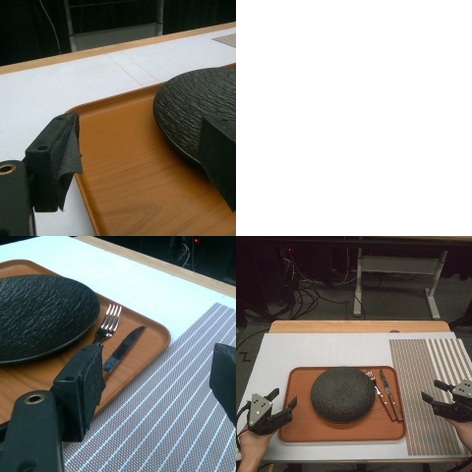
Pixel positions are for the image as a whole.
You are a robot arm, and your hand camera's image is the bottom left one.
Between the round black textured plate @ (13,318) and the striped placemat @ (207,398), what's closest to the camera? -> The striped placemat
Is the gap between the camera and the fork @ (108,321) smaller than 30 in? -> Yes
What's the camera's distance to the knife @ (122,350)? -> 27.0 cm
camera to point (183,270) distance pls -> 50.8 cm
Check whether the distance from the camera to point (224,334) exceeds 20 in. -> No
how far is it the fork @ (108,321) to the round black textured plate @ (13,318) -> 13.2 cm
